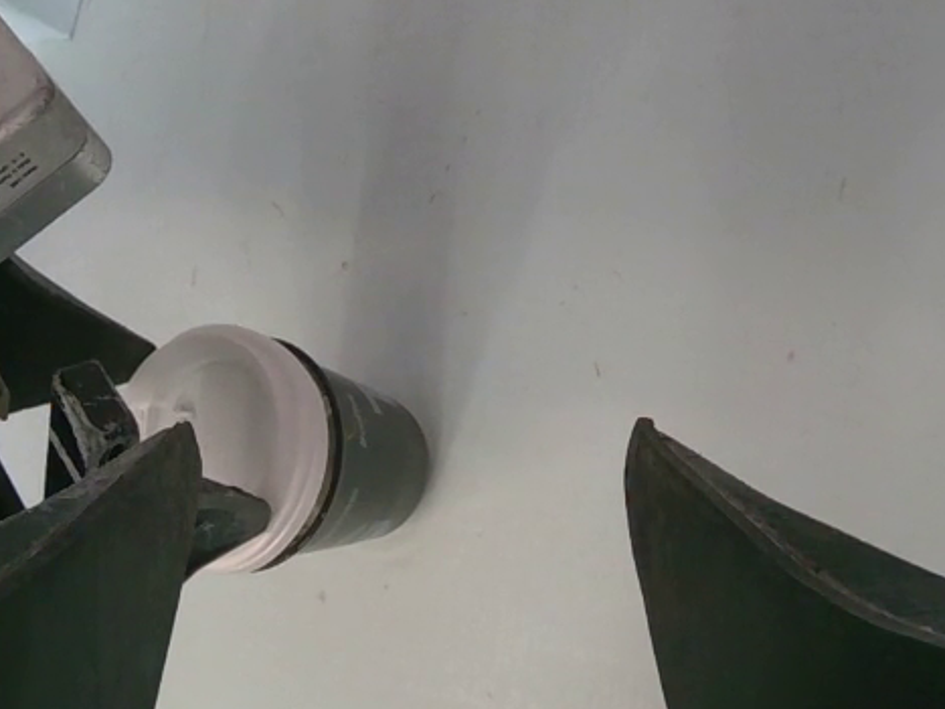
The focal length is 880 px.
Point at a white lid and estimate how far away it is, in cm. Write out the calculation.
Location: (223, 379)
Opposite edges: (190, 332), (295, 538)
Span in pixels = sqrt((295 - 190)**2 + (538 - 332)**2) = 231 px
True span ~ 8.4 cm
Depth = focal length * true span / span in pixels = 880 * 8.4 / 231 = 32.0 cm
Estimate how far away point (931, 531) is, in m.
0.29
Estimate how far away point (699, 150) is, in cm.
36.0
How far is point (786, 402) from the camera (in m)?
0.33
